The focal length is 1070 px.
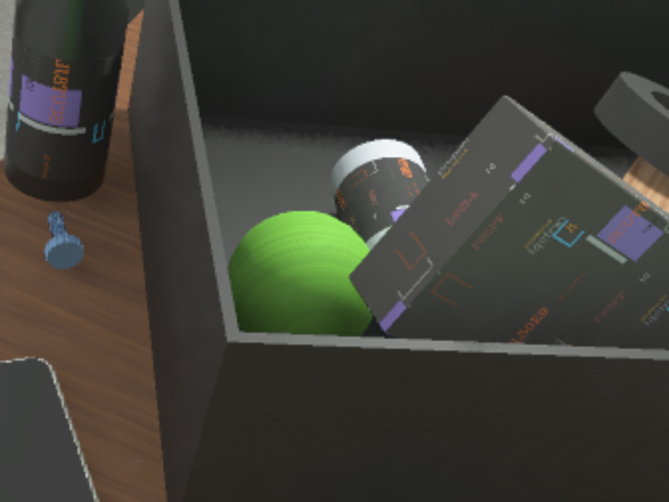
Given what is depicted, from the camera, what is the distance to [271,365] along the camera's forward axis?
1.210ft

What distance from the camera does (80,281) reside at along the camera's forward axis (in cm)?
52.5

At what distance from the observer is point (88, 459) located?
1.476 feet

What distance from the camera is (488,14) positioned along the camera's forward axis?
647 mm

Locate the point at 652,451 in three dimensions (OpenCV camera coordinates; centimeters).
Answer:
(12.3, 7.9, 44.8)

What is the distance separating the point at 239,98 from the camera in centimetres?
65.0

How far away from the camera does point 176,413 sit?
0.436m

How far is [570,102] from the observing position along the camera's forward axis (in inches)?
27.83

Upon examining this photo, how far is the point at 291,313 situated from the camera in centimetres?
47.5

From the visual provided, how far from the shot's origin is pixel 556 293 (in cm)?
43.8
